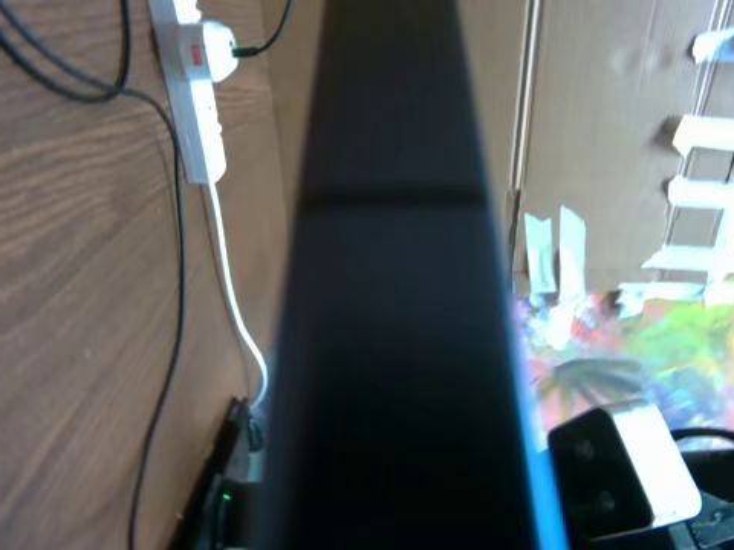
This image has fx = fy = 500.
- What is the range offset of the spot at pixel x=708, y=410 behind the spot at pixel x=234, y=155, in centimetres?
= 49.8
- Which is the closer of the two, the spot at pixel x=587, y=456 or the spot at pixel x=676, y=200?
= spot at pixel x=587, y=456
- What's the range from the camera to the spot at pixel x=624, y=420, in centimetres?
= 17.2
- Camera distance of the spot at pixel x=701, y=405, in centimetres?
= 115.9
